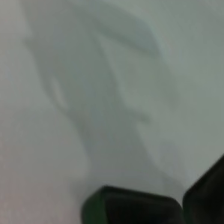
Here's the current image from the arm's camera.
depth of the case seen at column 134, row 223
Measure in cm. 22.9
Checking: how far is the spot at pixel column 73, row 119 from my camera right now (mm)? 255
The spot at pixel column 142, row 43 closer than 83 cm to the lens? yes
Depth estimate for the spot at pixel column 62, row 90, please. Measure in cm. 26.2
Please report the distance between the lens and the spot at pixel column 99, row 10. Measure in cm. 34.2
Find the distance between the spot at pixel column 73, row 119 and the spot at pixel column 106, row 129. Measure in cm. 2.5
